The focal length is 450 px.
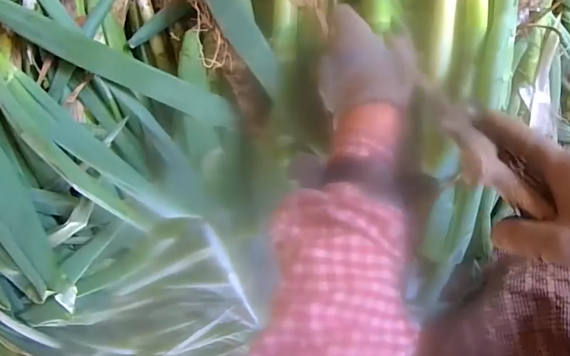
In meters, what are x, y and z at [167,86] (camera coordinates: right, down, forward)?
(-0.136, -0.097, 0.494)

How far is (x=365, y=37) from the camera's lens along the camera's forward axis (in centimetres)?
39.0

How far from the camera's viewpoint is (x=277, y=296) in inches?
11.69

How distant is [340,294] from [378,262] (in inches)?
1.45

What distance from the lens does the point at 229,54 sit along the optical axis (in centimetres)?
45.9

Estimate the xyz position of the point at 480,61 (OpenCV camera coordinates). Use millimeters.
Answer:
(186, -112, 394)

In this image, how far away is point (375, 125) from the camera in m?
0.350

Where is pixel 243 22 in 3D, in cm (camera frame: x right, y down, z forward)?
(-4.9, -15.8, 45.5)

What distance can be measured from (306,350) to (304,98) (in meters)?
0.309

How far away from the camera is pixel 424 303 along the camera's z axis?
1.651 ft

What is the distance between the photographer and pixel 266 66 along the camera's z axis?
18.46 inches

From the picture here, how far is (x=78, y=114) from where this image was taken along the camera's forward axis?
19.47 inches

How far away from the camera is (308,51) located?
49.1 cm

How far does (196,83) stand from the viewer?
493 mm
